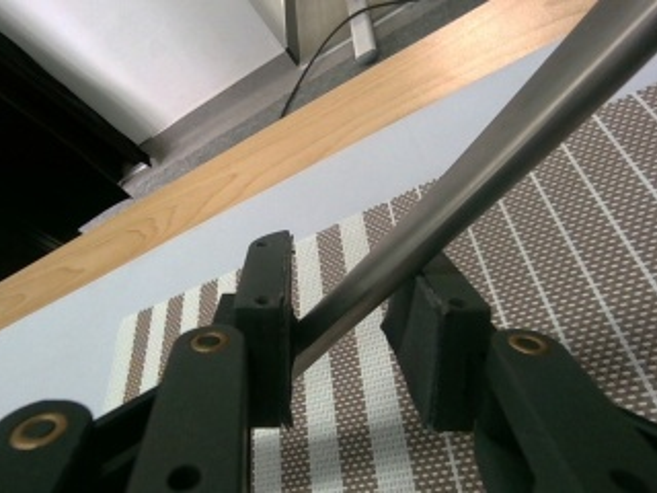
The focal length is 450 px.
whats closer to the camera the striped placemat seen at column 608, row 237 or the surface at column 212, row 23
Going with the striped placemat seen at column 608, row 237.
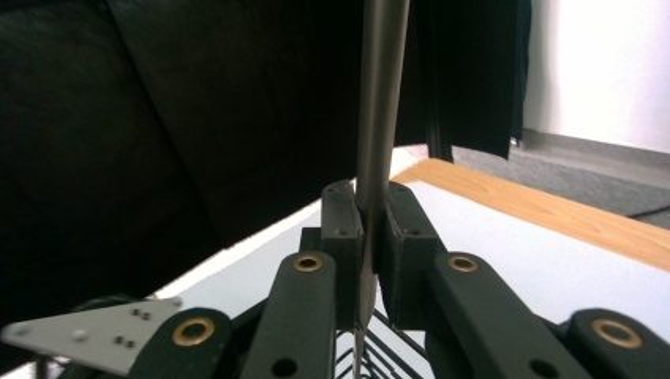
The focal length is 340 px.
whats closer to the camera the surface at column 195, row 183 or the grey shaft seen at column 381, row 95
Going with the grey shaft seen at column 381, row 95.
